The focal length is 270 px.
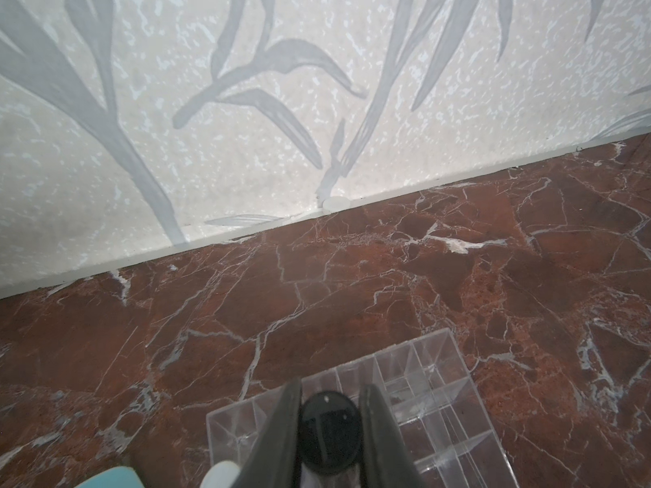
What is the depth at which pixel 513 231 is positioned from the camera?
310mm

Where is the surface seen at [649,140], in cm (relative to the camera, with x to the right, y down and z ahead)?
(48.8, -14.6, 40.2)

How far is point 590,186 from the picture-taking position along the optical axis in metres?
0.348

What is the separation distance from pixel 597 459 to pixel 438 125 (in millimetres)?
344

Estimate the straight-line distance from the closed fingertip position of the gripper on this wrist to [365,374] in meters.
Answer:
0.075

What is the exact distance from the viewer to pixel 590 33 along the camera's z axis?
1.123 feet

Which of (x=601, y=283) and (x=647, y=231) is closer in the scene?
(x=601, y=283)

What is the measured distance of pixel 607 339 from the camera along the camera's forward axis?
0.223 meters

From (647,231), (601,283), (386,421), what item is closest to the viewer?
(386,421)

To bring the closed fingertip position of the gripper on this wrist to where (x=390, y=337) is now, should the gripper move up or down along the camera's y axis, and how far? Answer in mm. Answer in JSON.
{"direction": "down", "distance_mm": 28}

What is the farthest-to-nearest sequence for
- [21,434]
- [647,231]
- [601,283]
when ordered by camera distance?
[647,231]
[601,283]
[21,434]

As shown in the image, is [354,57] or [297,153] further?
[297,153]

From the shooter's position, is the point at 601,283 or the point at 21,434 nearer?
the point at 21,434

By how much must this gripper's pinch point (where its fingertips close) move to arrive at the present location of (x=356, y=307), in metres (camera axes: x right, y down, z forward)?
(0.029, 0.008, 0.170)

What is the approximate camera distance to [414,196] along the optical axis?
0.369m

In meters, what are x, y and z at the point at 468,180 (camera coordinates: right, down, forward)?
(0.200, -0.083, 0.378)

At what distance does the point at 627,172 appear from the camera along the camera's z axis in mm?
358

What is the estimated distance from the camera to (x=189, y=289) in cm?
30.1

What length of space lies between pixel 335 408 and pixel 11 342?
1.240 ft

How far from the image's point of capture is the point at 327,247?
323 mm

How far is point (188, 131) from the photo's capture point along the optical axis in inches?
11.78

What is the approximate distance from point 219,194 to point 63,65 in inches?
6.64

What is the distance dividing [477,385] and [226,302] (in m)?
0.236

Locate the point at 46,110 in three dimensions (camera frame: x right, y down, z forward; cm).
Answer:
(-26.0, -11.7, 25.8)

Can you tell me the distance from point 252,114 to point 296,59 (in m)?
0.071

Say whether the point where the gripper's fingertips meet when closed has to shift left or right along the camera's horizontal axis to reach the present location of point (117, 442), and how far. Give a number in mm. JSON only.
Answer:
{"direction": "left", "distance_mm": 159}

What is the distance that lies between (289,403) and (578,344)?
26.4 centimetres
